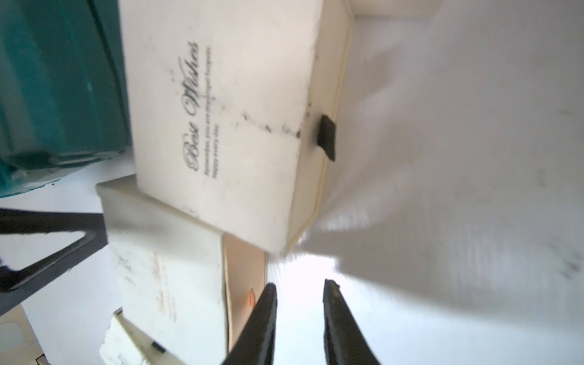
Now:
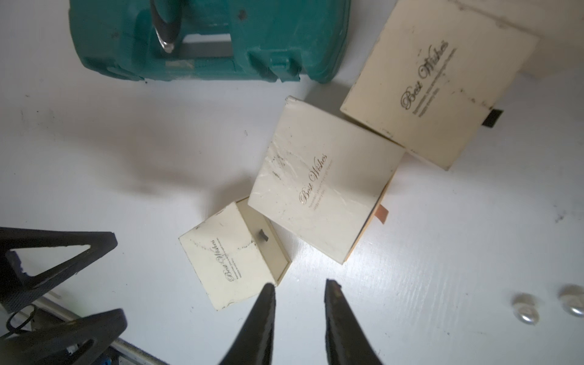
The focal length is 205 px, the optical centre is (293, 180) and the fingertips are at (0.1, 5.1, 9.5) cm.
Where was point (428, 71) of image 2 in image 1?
[193, 101]
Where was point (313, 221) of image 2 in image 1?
[180, 334]
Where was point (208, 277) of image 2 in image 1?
out of view
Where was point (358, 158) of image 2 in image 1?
[180, 254]
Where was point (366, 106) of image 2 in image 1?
[156, 179]
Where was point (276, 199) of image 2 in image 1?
[141, 309]
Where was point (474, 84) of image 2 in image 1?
[258, 98]
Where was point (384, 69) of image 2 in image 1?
[148, 117]
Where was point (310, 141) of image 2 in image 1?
[136, 235]
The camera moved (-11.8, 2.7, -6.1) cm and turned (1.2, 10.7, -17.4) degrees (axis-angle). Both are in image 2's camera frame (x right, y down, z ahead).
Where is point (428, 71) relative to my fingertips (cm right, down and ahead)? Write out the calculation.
In image 1: (193, 101)
Lens distortion: small
Corrected for the turn = (193, 101) rotated by (-1.2, -10.7, 17.4) degrees = (174, 63)
Parallax in x = 174 − 428 = -254 px
Pixels from centre = 174 − 293 = -119 px
Depth = (focal length × move right − pixels from centre × move ahead) ÷ parallax = (205 × (-11.8) − (-119) × (-6.1)) ÷ (-254) = (-2419 − 725.9) ÷ (-254) = -3144.9 ÷ (-254) = 12.4 cm
Right of the camera ≈ 8.2 cm
Down from the camera ≈ -6.2 cm
From the fingertips = (right, down, depth) − fingertips = (8.2, -6.2, 12.4) − (0.1, 5.1, 9.5) = (8.1, -11.3, 2.9) cm
Between the fingers? no
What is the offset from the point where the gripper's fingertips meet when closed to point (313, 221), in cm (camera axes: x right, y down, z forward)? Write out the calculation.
In image 1: (180, 334)
Lens distortion: small
Corrected for the turn = (180, 334) rotated by (-1.2, -10.7, 17.4) degrees = (69, 312)
Parallax in x = 69 − 313 = -244 px
Pixels from centre = 69 − 293 = -224 px
Depth = (focal length × move right − pixels from centre × move ahead) ÷ parallax = (205 × (-11.8) − (-224) × (-6.1)) ÷ (-244) = (-2419 − 1366.4) ÷ (-244) = -3785.4 ÷ (-244) = 15.5 cm
Right of the camera ≈ 1.5 cm
Down from the camera ≈ 2.9 cm
From the fingertips = (right, down, depth) − fingertips = (1.5, 2.9, 15.5) − (0.1, 5.1, 9.5) = (1.4, -2.2, 6.0) cm
Between the fingers? no
